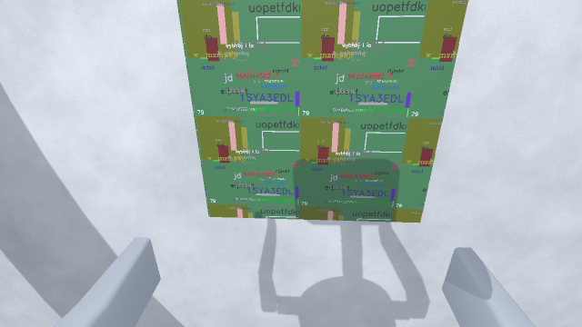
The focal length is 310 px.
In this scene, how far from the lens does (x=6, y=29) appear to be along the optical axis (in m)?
0.198

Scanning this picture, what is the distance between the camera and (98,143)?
230 millimetres

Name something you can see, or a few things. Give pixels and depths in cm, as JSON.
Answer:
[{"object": "book", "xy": [319, 104], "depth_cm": 17.3}]

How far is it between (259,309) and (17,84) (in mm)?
266

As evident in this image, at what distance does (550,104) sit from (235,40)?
20.2 centimetres

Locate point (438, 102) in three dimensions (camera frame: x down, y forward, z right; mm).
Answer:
(-34, 169, 81)

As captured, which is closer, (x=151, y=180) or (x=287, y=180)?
(x=287, y=180)

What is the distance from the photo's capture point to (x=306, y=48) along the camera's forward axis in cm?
16.1

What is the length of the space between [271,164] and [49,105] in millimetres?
167

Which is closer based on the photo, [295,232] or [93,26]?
[93,26]

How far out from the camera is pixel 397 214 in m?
0.202

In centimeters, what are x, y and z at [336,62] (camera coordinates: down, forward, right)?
(-5.3, 16.3, 2.4)

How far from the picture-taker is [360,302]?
0.288m

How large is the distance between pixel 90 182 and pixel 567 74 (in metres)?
0.343

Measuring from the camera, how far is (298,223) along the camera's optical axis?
252mm

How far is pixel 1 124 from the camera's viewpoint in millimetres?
228

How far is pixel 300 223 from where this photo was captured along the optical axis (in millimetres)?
252

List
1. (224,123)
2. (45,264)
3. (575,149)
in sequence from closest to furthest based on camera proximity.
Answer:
(224,123) < (575,149) < (45,264)
